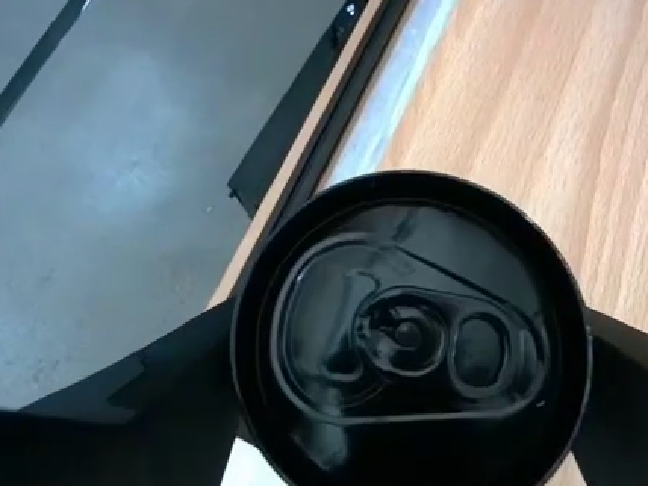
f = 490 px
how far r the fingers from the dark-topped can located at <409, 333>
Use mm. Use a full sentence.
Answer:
The straight-line distance between the gripper tips and the dark-topped can located at <409, 333> is 35 mm.
